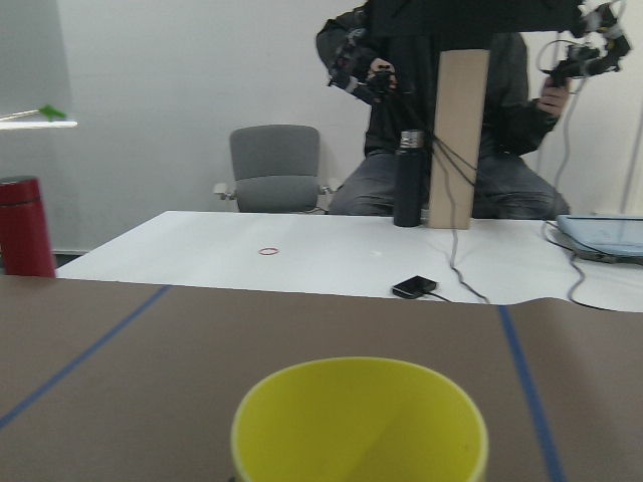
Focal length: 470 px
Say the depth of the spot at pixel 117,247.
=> About 106.0cm
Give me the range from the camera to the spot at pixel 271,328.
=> About 49.0cm
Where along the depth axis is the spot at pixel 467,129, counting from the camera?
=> About 103.0cm
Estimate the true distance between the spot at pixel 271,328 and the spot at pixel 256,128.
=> About 134.0cm
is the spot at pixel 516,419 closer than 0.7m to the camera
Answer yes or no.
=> Yes
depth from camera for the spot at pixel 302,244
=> About 103.7cm
